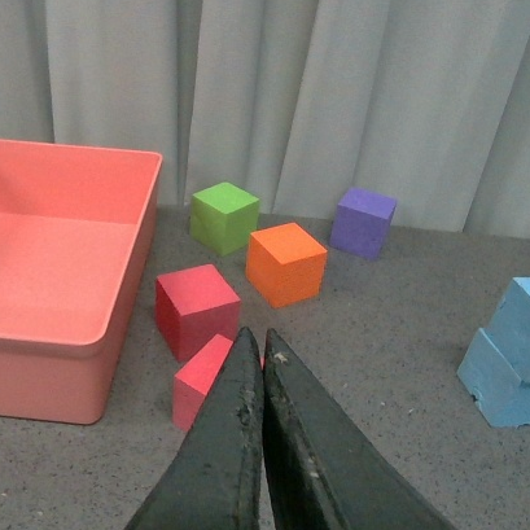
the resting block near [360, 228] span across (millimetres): 64
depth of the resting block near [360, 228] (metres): 0.631
